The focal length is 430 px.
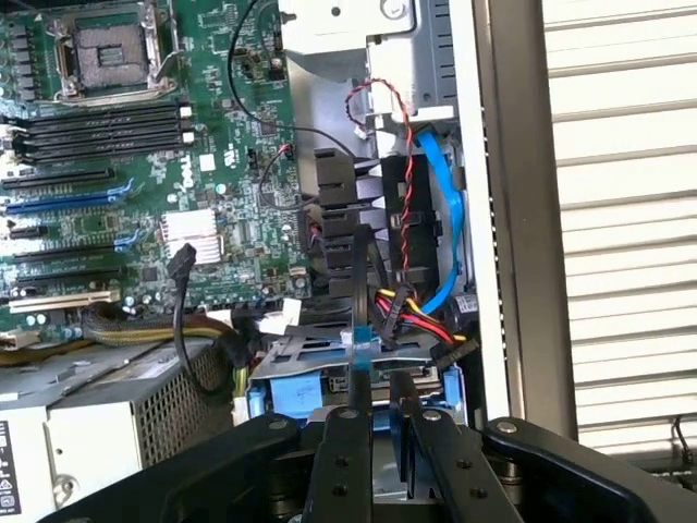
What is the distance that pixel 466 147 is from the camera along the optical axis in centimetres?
21.0

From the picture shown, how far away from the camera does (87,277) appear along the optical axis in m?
0.362

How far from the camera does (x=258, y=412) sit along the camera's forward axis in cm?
22.7

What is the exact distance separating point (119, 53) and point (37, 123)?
9.1 centimetres

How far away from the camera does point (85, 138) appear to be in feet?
1.173

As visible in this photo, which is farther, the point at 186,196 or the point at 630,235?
the point at 630,235

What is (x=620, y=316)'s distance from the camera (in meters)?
0.393

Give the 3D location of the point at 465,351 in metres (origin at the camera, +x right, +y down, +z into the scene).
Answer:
(0.059, 0.043, 0.215)

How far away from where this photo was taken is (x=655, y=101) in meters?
0.379

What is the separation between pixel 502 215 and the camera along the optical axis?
21.1cm

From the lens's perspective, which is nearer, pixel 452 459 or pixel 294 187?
pixel 452 459

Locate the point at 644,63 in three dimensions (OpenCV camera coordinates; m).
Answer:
(0.263, -0.180, 0.377)

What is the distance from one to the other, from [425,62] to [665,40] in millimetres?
262

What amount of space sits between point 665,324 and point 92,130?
1.768 feet

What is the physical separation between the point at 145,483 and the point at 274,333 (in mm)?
252

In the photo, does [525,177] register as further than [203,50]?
No

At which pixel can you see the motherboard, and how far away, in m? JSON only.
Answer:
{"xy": [132, 196], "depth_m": 0.364}

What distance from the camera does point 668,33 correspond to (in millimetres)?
375
